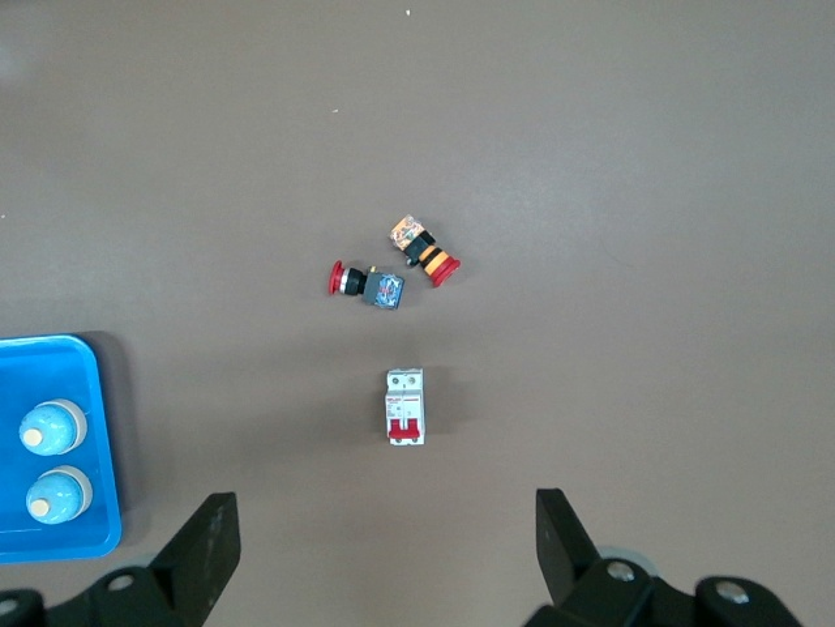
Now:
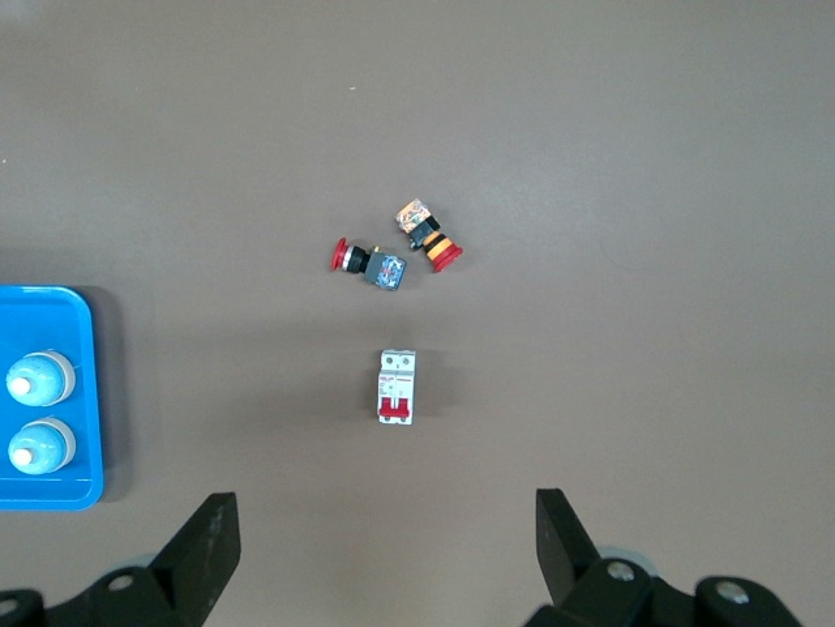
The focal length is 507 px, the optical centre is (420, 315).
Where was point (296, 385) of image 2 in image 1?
[305, 413]
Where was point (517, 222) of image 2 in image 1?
[513, 229]
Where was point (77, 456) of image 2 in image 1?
[94, 502]
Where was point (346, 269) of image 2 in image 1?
[344, 292]
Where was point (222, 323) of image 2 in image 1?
[226, 357]
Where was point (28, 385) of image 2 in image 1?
[40, 436]
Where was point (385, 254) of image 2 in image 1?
[382, 273]
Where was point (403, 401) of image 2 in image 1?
[413, 421]
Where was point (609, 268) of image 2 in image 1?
[613, 266]
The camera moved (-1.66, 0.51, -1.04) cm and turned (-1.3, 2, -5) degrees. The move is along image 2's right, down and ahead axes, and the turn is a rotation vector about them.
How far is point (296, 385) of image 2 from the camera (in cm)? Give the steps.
Match in image 1: (305, 413)
Lens distortion: small
Corrected for the turn = (305, 413) rotated by (1.3, -2, 5) degrees = (279, 391)
Shift in x = 279 − 296 = -17 px
Pixels from centre = 279 − 420 = -141 px
Depth = (focal length × move right − pixels from centre × move ahead) ÷ shift = (507 × (-1.66) − (-141) × (-1.04)) ÷ (-17) = (-841.62 − 146.64) ÷ (-17) = -988.26 ÷ (-17) = 58.1 cm
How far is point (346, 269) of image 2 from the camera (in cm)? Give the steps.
Match in image 1: (344, 292)
Lens distortion: small
Corrected for the turn = (344, 292) rotated by (1.3, -2, 5) degrees = (329, 273)
Shift in x = 329 − 346 = -17 px
Pixels from centre = 329 − 420 = -91 px
Depth = (focal length × move right − pixels from centre × move ahead) ÷ shift = (507 × (-1.66) − (-91) × (-1.04)) ÷ (-17) = (-841.62 − 94.64) ÷ (-17) = -936.26 ÷ (-17) = 55.1 cm
